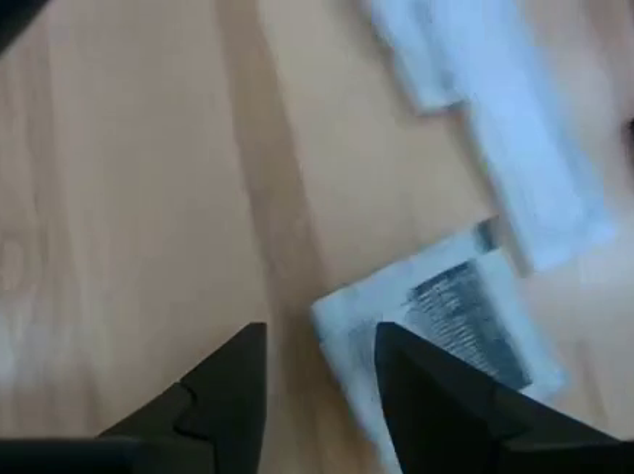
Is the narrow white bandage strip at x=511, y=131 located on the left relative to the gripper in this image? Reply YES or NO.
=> NO
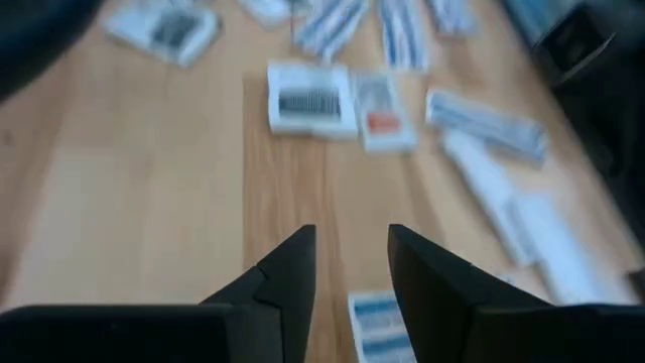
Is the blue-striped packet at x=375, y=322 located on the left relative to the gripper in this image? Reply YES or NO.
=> NO
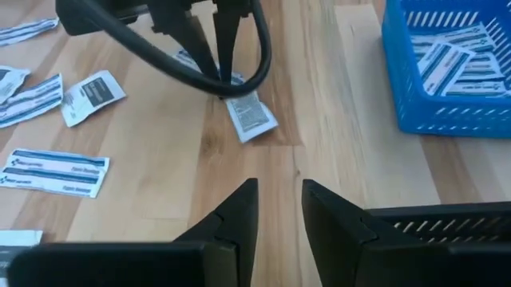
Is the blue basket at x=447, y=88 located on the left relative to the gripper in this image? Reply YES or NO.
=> NO
